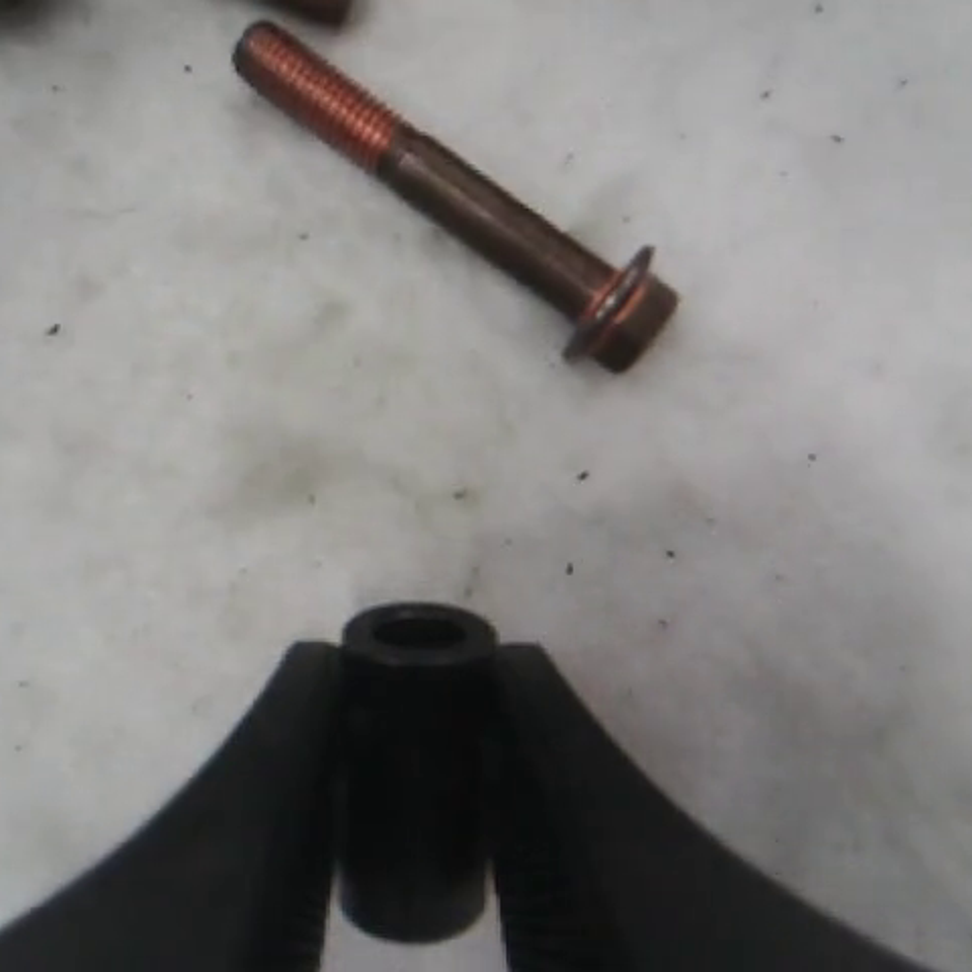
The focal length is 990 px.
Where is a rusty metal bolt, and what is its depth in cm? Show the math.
Position in the image: (462, 193)
Opposite edges: (257, 94), (659, 333)
Size in the image = √((659 − 257)² + (333 − 94)²) = 468 px
Real size ≈ 7.2 cm
Distance from the camera = focal length × real size ÷ size in the image = 990 × 7.2 ÷ 468 = 15.2 cm
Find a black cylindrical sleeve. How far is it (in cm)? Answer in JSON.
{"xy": [420, 800], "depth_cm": 10.6}
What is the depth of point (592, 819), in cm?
7.9
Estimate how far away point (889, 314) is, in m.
0.163
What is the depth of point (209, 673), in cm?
16.2
